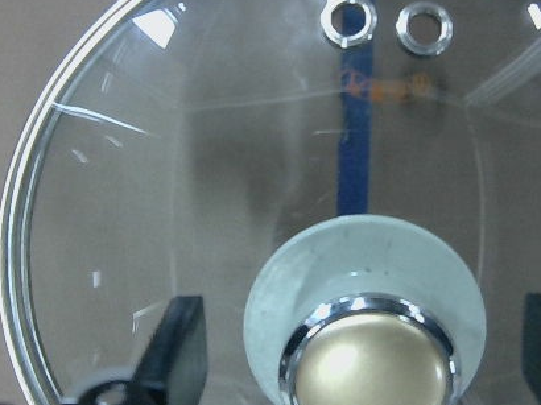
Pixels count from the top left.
Point (28, 334) is how far from the camera?
Answer:
about 22.1 centimeters
Point (396, 318) is how far from the camera?
Answer:
about 14.0 centimeters
Point (38, 99) is how far from the camera?
Answer:
about 20.1 centimeters
Point (304, 267) is how far from the camera?
Answer:
about 16.1 centimeters
